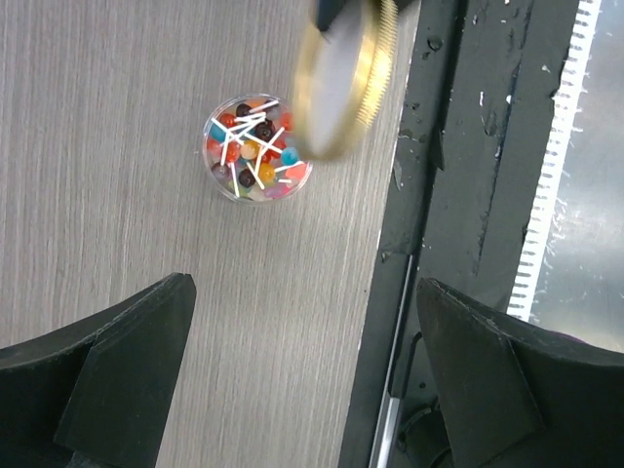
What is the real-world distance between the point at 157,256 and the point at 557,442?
1.057 ft

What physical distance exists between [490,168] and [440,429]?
0.803ft

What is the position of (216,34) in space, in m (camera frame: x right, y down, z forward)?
(-0.080, -0.169, 0.318)

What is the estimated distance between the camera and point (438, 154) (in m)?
0.36

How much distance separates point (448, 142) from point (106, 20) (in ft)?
1.02

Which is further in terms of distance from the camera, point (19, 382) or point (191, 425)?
point (191, 425)

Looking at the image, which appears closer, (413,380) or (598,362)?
(598,362)

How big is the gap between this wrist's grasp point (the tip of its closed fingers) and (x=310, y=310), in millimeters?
215

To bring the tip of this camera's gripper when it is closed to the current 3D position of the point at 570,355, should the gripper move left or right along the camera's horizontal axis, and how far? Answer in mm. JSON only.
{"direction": "right", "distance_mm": 52}

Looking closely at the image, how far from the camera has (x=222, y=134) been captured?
0.914ft

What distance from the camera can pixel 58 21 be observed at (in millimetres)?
303

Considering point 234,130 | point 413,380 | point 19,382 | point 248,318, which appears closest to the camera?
point 19,382

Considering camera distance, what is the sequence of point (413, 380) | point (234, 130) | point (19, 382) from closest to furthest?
point (19, 382), point (234, 130), point (413, 380)

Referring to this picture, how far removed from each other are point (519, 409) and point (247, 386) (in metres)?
0.32

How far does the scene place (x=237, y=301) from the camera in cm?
34.8

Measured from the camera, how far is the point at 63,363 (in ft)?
0.23

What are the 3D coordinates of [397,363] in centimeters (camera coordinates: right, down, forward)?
(8.4, 12.6, 37.8)

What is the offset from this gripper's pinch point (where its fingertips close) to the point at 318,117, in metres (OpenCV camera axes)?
(0.006, -0.069, 0.015)

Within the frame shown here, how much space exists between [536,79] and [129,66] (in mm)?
364

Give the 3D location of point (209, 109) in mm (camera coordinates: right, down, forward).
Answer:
(-88, -108, 325)

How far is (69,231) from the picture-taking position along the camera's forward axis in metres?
0.32

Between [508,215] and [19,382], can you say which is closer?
[19,382]

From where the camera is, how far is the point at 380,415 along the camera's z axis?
0.39 metres

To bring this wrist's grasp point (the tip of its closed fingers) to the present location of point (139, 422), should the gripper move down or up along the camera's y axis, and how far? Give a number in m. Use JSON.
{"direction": "down", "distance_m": 0.032}

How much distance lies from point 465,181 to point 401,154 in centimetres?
6.6

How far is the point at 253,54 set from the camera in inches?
12.76

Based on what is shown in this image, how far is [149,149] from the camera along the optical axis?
0.32 meters
